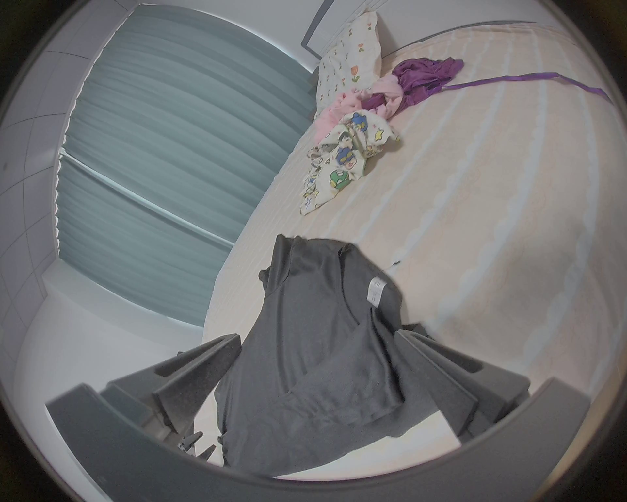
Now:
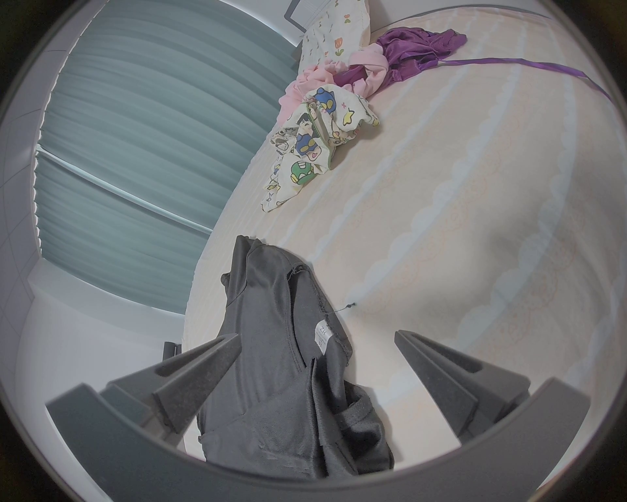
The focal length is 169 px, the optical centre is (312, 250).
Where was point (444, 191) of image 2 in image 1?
[452, 179]
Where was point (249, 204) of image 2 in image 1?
[279, 212]
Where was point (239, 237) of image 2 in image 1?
[279, 236]
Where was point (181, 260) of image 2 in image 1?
[201, 272]
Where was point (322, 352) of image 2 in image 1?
[376, 304]
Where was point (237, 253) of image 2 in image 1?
[278, 249]
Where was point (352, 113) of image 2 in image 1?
[382, 131]
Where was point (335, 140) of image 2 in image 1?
[368, 152]
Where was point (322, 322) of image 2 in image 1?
[375, 278]
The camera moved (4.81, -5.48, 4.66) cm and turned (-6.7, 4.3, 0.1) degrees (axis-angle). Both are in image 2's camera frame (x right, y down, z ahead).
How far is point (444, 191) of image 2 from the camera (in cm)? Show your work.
Match in image 1: (452, 179)
Lens distortion: too large to triangulate
Estimated depth ≈ 11.2 cm
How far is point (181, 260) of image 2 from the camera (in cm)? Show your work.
Match in image 1: (201, 272)
Lens distortion: too large to triangulate
Estimated depth ≈ 158.8 cm
